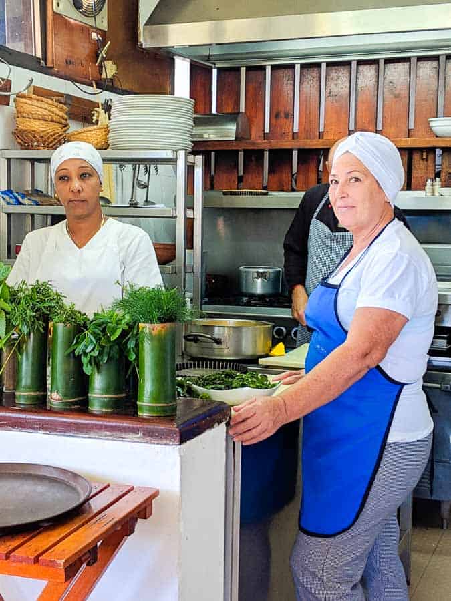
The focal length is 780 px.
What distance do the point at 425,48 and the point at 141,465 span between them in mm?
3900

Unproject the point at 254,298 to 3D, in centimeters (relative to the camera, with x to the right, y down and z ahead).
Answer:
(18, -1, 487)

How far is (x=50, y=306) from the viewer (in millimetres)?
1840

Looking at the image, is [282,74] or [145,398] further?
[282,74]

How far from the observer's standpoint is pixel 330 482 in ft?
7.15

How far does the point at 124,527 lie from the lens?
1.53m

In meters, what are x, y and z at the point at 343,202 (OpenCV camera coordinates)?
(0.32, -0.27, 2.14)

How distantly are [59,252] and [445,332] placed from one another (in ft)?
7.06

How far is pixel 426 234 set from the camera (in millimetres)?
4957

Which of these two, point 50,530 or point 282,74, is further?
point 282,74

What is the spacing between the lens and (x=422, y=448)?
217 centimetres

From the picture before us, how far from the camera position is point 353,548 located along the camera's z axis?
216 centimetres

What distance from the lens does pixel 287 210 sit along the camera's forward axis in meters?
5.34

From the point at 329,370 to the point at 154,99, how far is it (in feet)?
7.96

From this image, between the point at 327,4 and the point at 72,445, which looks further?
the point at 327,4

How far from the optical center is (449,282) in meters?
4.70

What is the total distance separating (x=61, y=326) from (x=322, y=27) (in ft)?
10.4

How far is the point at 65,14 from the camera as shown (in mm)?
4387

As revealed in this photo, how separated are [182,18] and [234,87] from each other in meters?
0.87

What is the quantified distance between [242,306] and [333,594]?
106 inches

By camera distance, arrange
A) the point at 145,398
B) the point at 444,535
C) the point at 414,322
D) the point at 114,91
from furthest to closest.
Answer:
the point at 114,91 > the point at 444,535 > the point at 414,322 > the point at 145,398

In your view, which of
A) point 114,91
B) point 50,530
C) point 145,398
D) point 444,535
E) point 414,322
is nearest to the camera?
point 50,530

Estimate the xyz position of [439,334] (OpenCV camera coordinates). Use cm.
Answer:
(114, 18, 419)
